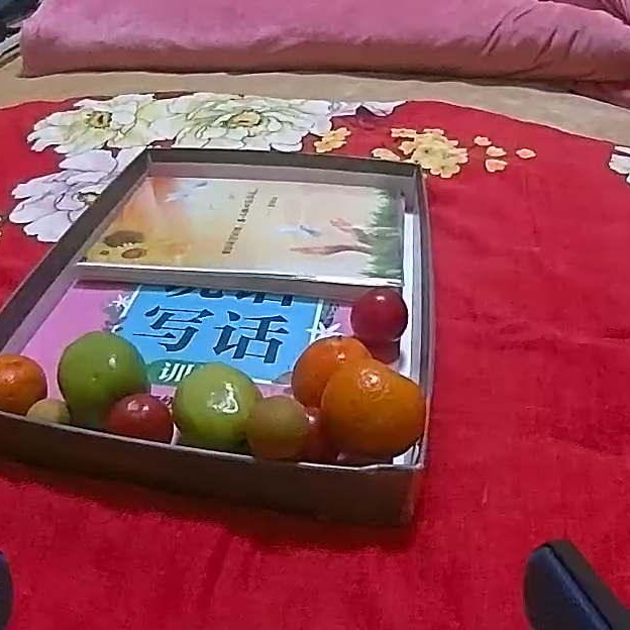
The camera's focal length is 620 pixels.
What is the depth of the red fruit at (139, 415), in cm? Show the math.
Actual span ≈ 2.8 cm
Edges: (110, 410), (172, 421)
Span in the image = √((172 - 110)² + (421 - 410)²) = 63 px
Depth = focal length · actual span / span in the image = 620 · 2.8 / 63 = 27.6 cm
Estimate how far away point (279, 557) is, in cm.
24.1
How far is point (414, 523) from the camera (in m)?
0.25
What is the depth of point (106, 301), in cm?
37.1
